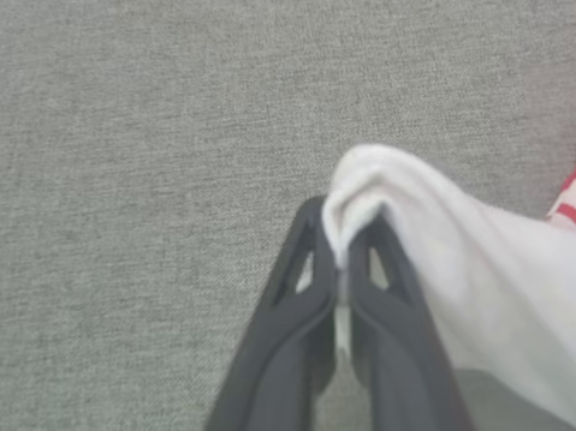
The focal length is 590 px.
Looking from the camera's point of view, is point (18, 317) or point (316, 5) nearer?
point (18, 317)

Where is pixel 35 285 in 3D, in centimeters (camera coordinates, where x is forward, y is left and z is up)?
(18.4, 7.2, -2.0)

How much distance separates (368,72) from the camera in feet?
0.658

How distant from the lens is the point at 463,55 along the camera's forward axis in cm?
19.7

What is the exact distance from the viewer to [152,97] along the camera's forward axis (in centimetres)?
21.1

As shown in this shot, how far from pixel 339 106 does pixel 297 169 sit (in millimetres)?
28

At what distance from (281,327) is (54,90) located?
0.579 ft

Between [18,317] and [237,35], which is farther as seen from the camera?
[237,35]

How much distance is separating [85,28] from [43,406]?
14.2cm

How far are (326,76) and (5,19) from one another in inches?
5.46

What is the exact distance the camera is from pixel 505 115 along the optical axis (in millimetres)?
183

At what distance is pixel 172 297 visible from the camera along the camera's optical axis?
0.175m

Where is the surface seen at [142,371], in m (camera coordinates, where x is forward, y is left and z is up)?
(0.167, 0.038, -0.041)

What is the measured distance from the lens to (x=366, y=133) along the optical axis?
189mm

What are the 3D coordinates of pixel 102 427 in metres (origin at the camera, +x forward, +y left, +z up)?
(0.163, 0.047, -0.054)

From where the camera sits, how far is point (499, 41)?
0.648 ft

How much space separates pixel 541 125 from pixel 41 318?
0.528ft

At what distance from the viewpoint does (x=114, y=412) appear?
16.4 cm

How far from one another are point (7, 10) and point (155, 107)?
0.095 metres

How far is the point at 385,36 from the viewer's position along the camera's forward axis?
0.208 m
